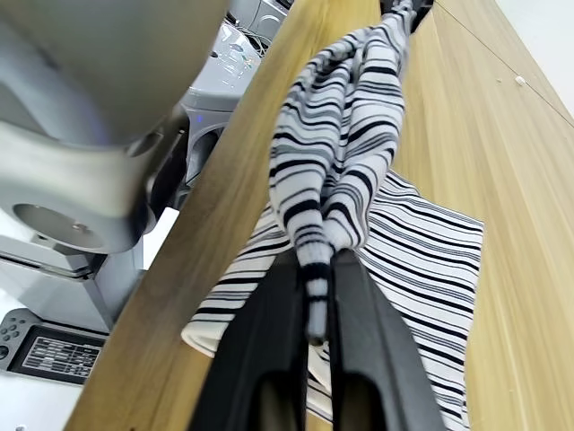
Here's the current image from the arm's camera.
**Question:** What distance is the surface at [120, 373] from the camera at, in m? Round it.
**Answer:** 0.12 metres.

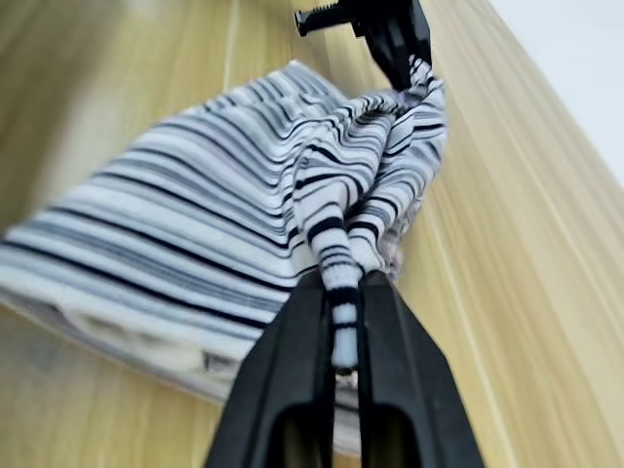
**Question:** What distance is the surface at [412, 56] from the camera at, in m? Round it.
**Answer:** 0.20 metres.

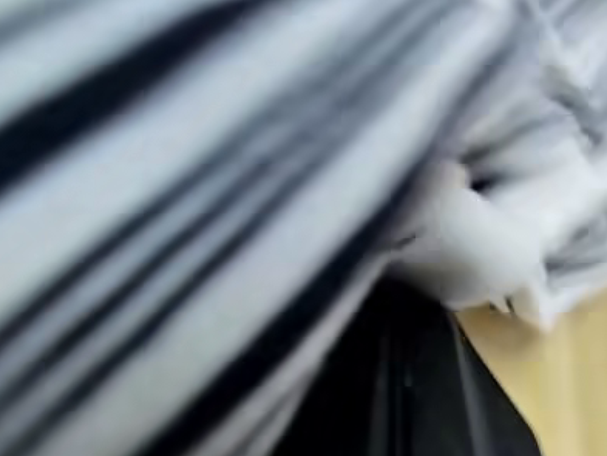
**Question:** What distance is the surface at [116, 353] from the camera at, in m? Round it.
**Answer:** 0.07 metres.

